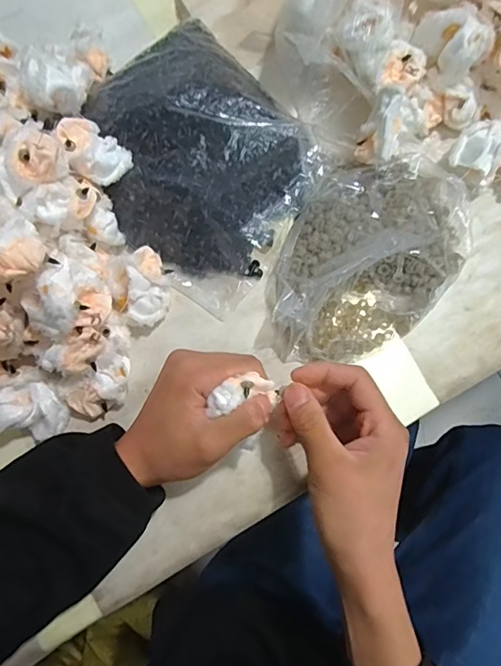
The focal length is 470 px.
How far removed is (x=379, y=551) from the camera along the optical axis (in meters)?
0.289

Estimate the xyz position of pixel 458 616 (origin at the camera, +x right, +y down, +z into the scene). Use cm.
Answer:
(19.7, 26.9, 44.1)

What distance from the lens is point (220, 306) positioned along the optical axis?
399 millimetres

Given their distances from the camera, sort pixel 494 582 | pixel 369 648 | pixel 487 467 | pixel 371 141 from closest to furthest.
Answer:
1. pixel 369 648
2. pixel 371 141
3. pixel 494 582
4. pixel 487 467

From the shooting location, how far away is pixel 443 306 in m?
0.396

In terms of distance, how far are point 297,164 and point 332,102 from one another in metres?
0.088

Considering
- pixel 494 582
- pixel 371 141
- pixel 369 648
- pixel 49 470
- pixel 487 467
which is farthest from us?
pixel 487 467

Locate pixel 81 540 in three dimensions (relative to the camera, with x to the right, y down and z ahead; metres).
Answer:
(-0.111, 0.137, 0.306)

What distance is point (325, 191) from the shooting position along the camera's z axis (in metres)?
0.398

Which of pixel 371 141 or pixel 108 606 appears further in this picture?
pixel 371 141

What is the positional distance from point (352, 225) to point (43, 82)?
27.8 centimetres

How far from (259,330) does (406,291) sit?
128mm

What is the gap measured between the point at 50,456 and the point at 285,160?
0.296m

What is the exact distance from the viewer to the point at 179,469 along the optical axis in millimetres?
306

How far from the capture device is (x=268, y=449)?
0.367 meters

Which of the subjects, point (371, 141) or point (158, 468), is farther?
point (371, 141)

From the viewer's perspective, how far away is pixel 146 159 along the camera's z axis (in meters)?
0.393

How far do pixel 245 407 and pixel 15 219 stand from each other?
0.201 m

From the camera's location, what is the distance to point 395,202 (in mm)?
399

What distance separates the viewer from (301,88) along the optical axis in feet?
1.343

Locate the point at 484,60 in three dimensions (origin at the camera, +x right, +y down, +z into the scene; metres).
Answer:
(0.203, -0.237, 0.408)

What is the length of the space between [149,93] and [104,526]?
1.129ft

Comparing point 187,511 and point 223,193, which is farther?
point 223,193
